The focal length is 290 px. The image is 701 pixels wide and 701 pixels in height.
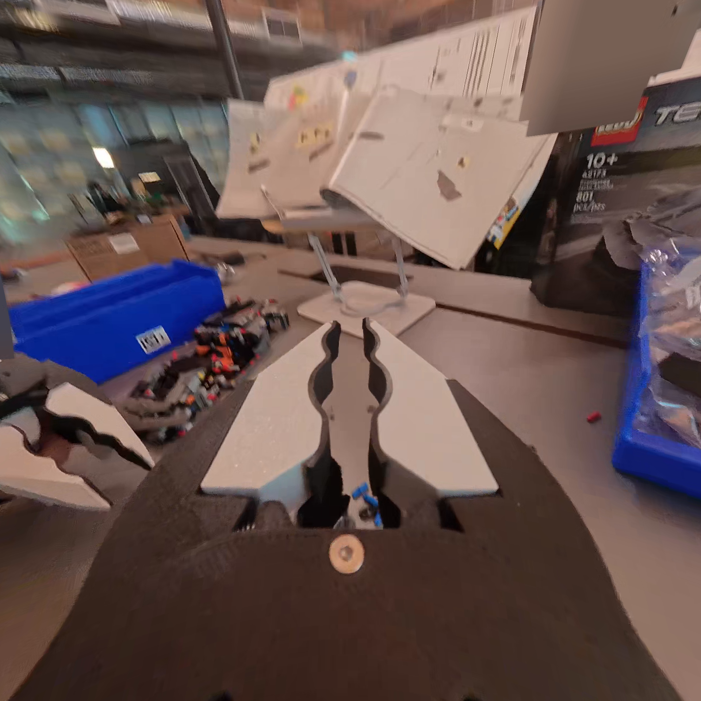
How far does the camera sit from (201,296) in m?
0.507

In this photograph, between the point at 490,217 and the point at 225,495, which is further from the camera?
the point at 490,217

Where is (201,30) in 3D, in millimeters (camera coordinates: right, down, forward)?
(-1928, -4132, 3801)

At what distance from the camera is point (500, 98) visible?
1.223 feet

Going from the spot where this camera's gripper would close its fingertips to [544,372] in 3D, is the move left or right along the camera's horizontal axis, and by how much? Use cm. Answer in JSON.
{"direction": "right", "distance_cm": 22.7}

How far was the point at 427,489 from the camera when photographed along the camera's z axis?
6.4 centimetres

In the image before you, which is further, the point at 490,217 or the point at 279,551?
the point at 490,217

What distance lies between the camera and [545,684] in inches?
1.47

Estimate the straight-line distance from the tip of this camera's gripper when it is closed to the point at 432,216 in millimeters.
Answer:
277

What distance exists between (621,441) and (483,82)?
0.452 metres

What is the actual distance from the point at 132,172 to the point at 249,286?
20.207 feet

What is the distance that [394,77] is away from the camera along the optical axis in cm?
44.5

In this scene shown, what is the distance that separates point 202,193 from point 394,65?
151.5 centimetres

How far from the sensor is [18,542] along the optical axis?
0.254 m

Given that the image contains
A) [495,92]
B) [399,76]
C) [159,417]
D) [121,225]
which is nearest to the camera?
[159,417]

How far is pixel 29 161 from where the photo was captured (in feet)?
13.655

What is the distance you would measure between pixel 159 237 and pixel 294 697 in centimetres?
113.0

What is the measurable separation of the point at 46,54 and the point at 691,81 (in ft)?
21.270

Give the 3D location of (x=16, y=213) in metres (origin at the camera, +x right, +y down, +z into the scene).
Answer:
(-4.759, -1.954, 4.192)

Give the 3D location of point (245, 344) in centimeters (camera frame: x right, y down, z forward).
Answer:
(-15.8, -0.9, 44.2)

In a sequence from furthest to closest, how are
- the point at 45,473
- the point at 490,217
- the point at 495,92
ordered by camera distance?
the point at 495,92 > the point at 490,217 > the point at 45,473

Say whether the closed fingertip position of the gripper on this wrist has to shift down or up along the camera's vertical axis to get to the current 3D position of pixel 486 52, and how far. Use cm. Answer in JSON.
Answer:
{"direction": "up", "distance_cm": 38.4}

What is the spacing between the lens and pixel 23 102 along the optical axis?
399.1 centimetres

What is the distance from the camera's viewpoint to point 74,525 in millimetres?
261

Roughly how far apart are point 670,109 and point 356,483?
489mm

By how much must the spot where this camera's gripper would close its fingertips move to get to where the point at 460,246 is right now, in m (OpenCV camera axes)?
(0.131, -0.108, 0.198)

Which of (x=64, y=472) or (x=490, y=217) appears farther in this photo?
(x=490, y=217)
